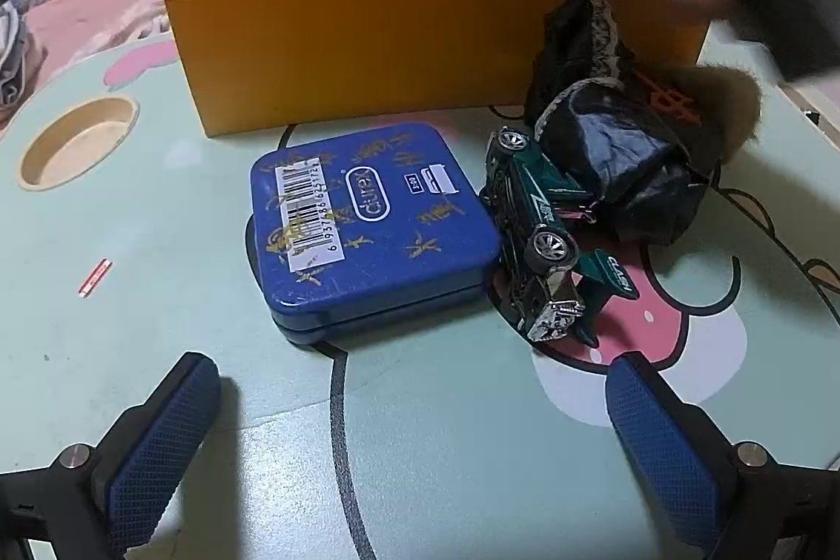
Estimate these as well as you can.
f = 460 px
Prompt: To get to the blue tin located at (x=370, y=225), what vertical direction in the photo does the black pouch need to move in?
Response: down

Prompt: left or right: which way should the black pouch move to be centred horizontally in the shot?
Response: left

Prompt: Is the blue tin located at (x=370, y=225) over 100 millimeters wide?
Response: Nope.

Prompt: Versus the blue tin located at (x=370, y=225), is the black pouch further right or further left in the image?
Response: right

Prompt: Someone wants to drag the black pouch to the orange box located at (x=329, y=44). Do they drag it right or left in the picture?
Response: left

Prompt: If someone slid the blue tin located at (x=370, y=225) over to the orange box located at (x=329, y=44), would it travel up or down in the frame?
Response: up

